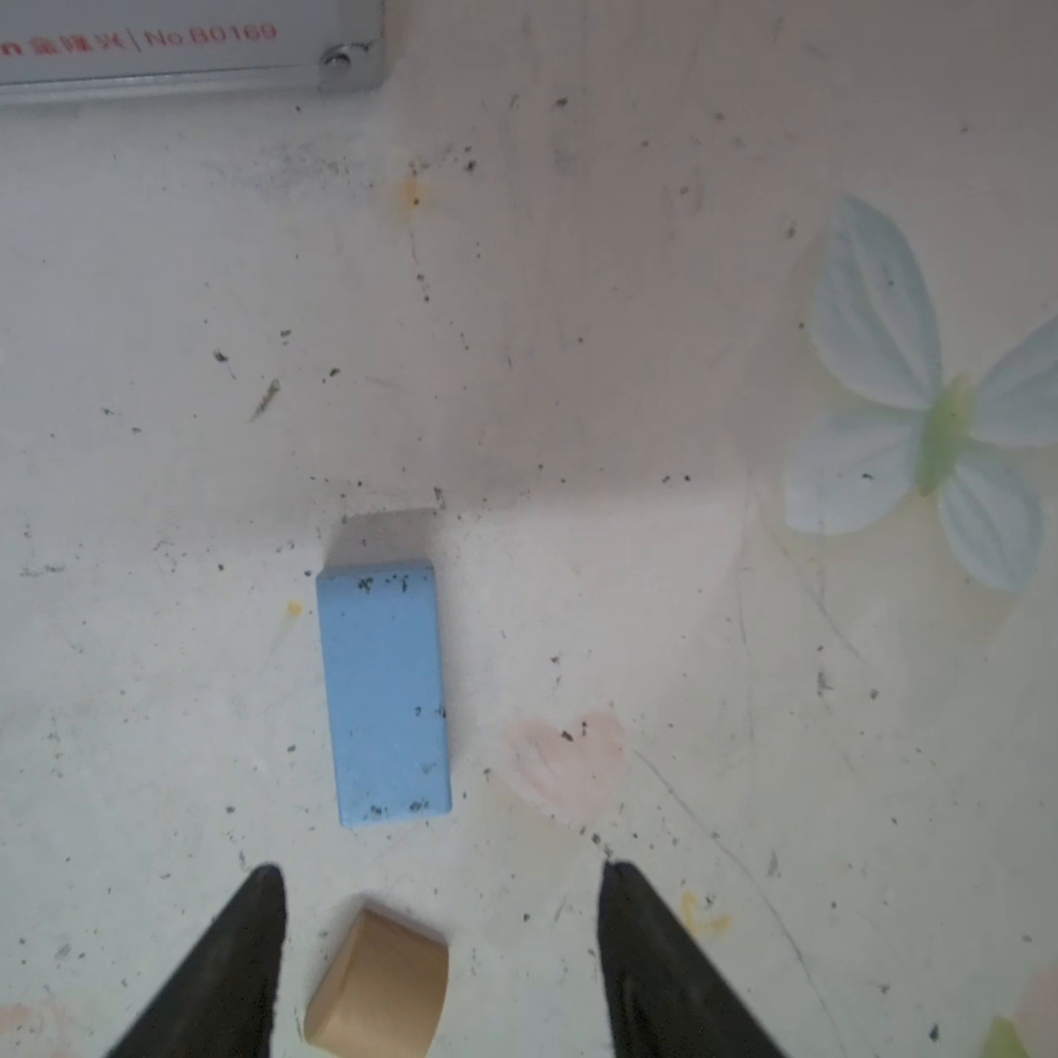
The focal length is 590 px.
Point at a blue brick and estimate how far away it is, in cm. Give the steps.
Location: (381, 648)
Edges: (373, 565), (399, 818)
Apparent size = sqrt((399 - 373)**2 + (818 - 565)**2) = 254 px
True size ~ 6.0 cm
Distance = focal length * true size / apparent size = 590 * 6.0 / 254 = 13.9 cm
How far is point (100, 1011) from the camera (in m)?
0.165
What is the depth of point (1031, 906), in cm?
19.3
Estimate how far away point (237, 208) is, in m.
0.143
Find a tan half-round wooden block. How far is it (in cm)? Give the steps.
Location: (375, 1011)
Edges: (327, 971), (438, 1022)
Apparent size = sqrt((438 - 327)**2 + (1022 - 971)**2) = 122 px
True size ~ 3.2 cm
Distance = focal length * true size / apparent size = 590 * 3.2 / 122 = 15.5 cm
